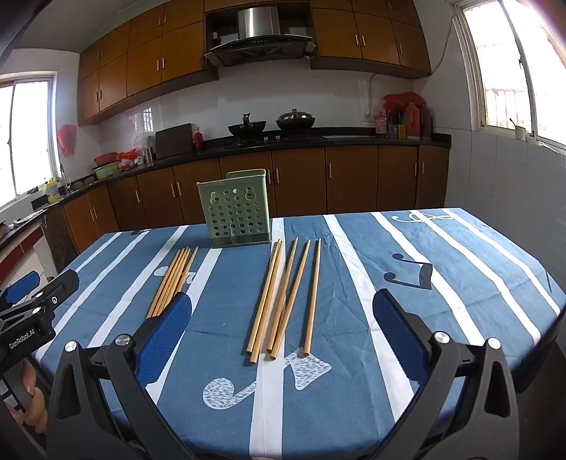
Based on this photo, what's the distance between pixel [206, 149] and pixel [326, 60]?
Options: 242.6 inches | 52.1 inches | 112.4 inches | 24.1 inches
52.1 inches

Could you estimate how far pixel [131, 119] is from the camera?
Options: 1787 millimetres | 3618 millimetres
1787 millimetres

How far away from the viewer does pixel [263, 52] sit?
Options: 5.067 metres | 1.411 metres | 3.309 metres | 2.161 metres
1.411 metres

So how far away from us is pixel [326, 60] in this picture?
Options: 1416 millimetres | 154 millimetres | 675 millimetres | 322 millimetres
1416 millimetres

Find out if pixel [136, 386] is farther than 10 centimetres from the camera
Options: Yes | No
No

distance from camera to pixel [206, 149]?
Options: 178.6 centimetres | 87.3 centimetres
178.6 centimetres

